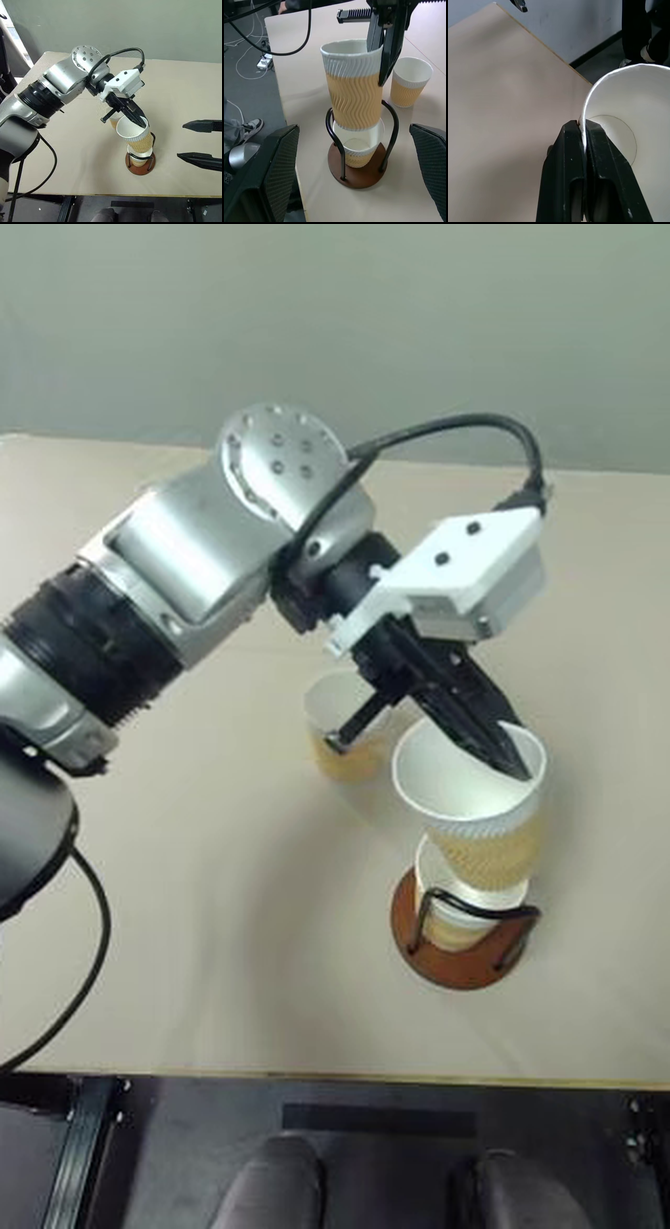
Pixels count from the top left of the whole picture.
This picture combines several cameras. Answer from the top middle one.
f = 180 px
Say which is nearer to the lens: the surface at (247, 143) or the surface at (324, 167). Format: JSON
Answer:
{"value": "surface at (324, 167)"}
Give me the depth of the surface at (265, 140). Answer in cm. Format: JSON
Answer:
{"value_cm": 7.7}
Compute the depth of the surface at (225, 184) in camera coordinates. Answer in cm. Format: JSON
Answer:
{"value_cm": 36.0}
